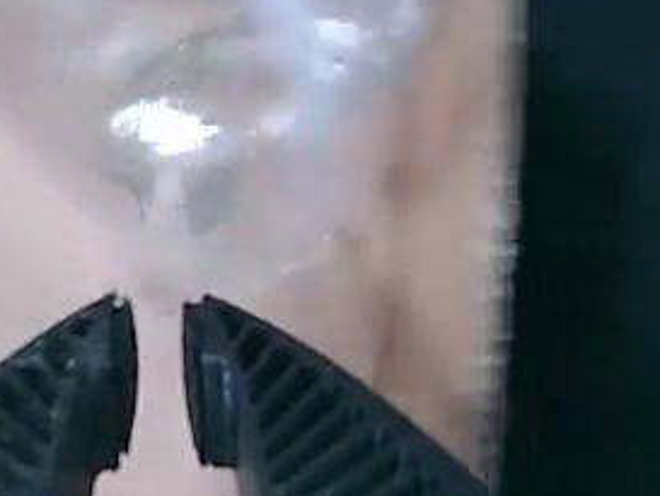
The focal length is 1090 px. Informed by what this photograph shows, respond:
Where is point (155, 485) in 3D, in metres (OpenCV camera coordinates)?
(-0.024, 0.032, 0.151)

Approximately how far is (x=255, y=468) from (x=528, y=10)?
88 millimetres

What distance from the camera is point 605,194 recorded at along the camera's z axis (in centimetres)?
15.8

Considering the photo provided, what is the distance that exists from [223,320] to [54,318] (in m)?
0.039

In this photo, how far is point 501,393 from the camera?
0.154 meters

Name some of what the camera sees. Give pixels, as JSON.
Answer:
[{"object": "bottle", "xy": [209, 35]}]

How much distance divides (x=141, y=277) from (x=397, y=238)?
0.120ft

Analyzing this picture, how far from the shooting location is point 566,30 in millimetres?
162

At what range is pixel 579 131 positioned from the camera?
160mm

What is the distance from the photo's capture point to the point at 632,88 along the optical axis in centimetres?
16.1

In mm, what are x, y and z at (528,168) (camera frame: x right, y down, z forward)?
(28, -11, 159)

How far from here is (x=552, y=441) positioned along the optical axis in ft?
0.502

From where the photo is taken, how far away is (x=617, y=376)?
0.154 m

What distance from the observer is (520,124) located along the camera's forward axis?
6.30 inches
